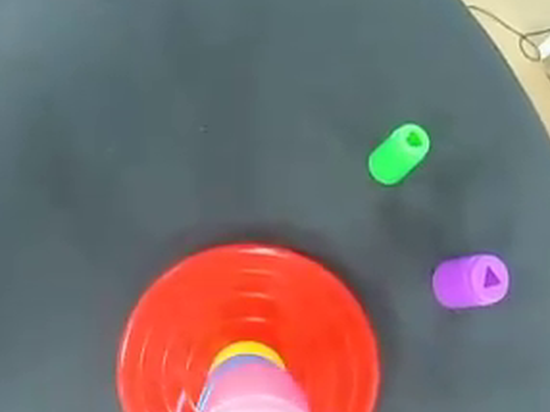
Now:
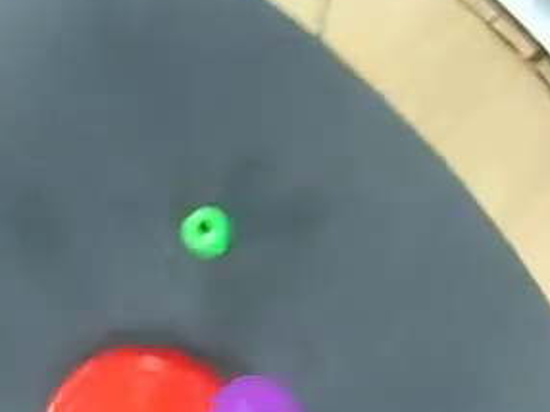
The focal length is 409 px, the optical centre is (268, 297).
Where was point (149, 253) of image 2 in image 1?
[320, 158]
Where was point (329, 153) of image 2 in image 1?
[495, 137]
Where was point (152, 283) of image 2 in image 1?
[316, 188]
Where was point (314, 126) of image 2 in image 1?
[486, 111]
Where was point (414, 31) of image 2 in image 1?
hidden
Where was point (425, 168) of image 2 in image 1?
out of view
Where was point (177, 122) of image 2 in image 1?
[373, 58]
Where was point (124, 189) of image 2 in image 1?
[308, 92]
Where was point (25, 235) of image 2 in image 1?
[182, 98]
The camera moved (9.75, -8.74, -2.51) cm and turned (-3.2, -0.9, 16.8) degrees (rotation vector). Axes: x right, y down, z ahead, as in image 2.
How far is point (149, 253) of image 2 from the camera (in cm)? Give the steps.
Match in image 1: (320, 158)
Lens distortion: too large to triangulate
Estimated depth ≈ 29.3 cm
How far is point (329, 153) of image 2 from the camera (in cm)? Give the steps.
Match in image 1: (495, 137)
Lens distortion: too large to triangulate
Estimated depth ≈ 29.4 cm
